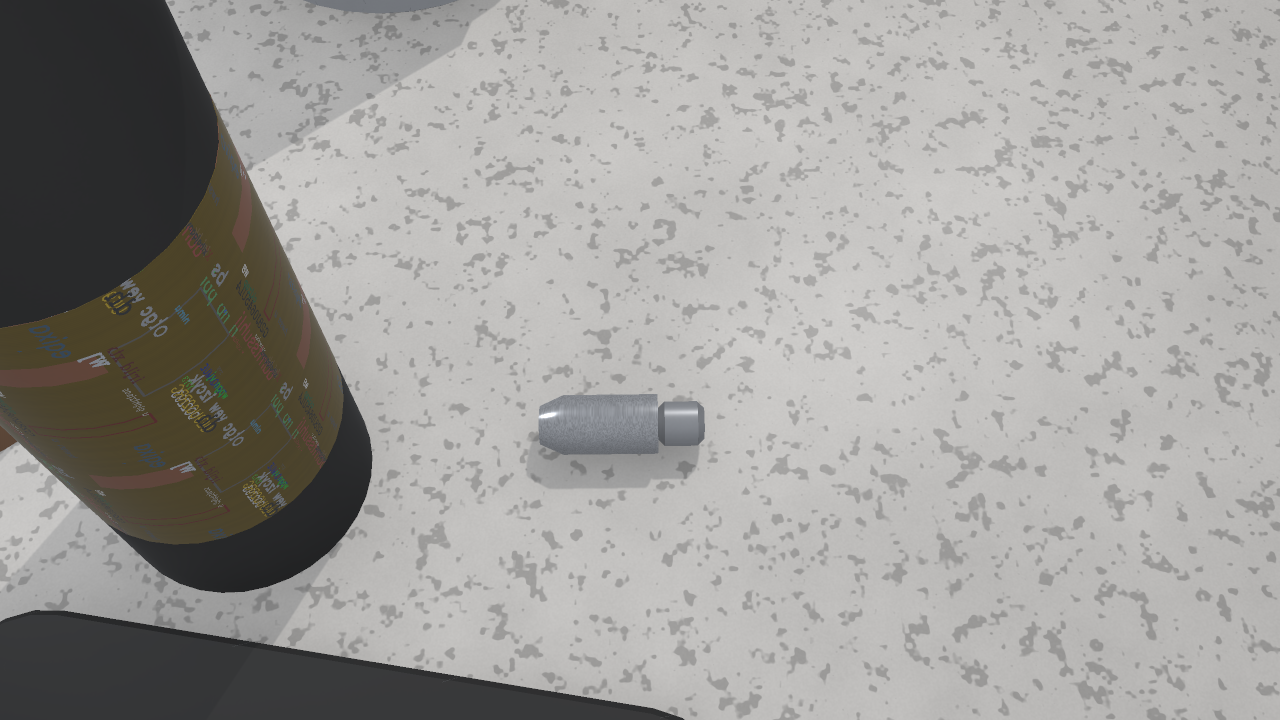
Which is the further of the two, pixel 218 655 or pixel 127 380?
pixel 218 655

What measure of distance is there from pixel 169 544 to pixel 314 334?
6.9 cm

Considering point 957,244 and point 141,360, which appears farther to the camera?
point 957,244

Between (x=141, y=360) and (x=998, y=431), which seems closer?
(x=141, y=360)

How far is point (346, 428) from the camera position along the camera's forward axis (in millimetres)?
338

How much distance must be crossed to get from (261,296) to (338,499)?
3.72 inches

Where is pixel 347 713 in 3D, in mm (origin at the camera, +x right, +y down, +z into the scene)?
(-78, 95, 323)

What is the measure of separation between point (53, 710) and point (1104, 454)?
0.310 m

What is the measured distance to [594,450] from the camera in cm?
36.0

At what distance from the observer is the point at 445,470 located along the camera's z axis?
14.50 inches

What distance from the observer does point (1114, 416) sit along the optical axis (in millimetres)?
375

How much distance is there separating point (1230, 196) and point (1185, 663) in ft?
0.557

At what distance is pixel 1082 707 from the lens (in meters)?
0.332

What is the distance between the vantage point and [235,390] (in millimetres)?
271

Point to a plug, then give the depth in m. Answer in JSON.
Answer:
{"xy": [618, 424], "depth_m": 0.356}

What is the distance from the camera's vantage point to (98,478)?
0.914ft

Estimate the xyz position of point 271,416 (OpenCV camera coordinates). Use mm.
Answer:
(-89, 14, 289)

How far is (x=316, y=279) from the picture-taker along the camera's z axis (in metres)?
0.403
